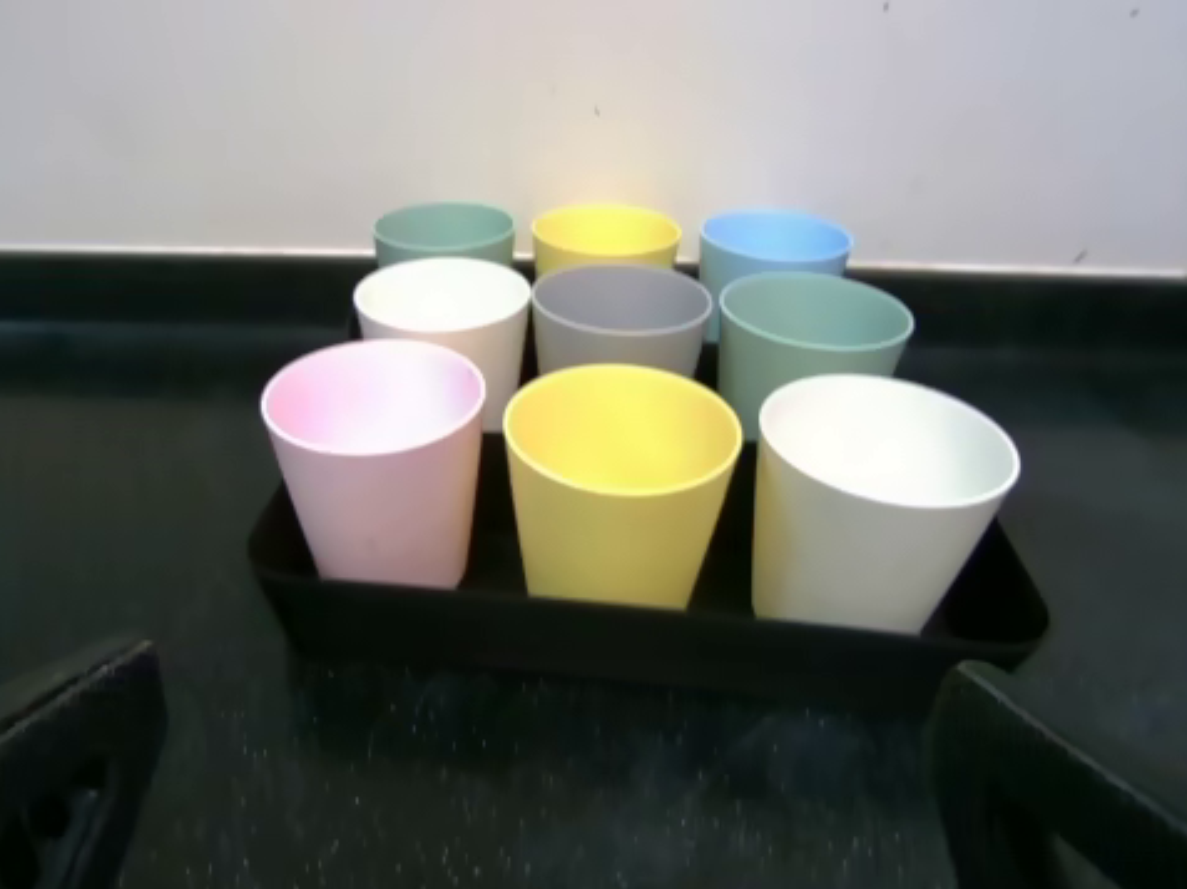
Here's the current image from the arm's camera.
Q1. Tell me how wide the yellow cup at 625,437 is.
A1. 2.8 inches.

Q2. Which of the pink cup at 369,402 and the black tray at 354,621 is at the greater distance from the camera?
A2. The pink cup.

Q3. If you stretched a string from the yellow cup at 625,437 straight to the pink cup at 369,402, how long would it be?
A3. 4.3 inches.

